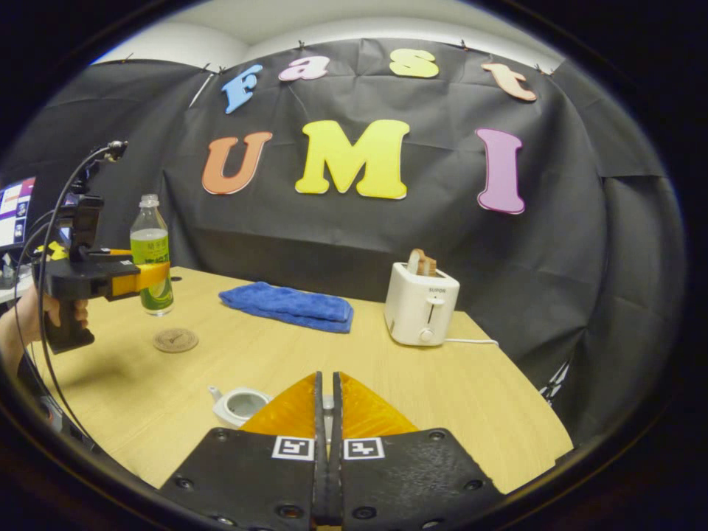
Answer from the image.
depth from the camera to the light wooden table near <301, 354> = 15.7 inches
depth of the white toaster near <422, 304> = 17.8 inches
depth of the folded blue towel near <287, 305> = 22.1 inches
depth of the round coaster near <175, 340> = 13.0 inches
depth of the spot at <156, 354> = 10.6 inches
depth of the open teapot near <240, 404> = 7.5 inches
